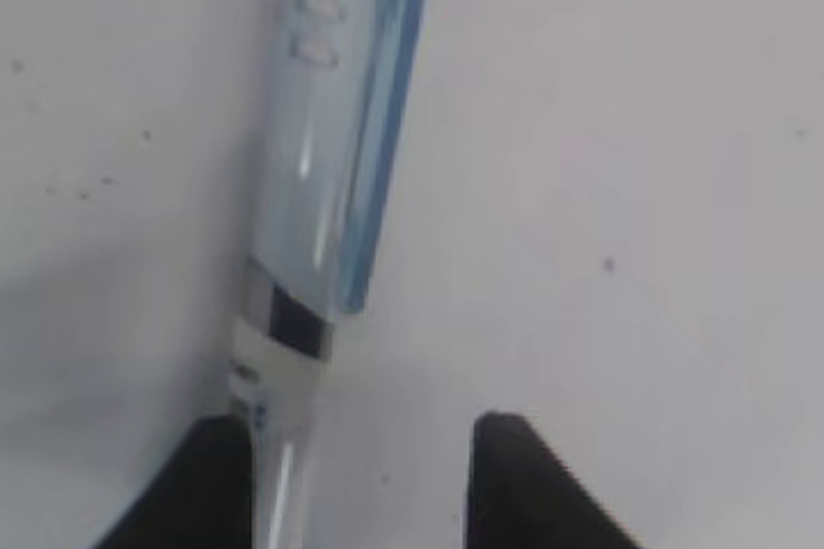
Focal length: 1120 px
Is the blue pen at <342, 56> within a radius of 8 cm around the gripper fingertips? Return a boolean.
true
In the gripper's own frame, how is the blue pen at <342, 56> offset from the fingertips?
0.2 cm left / 4.5 cm up / 1.4 cm forward
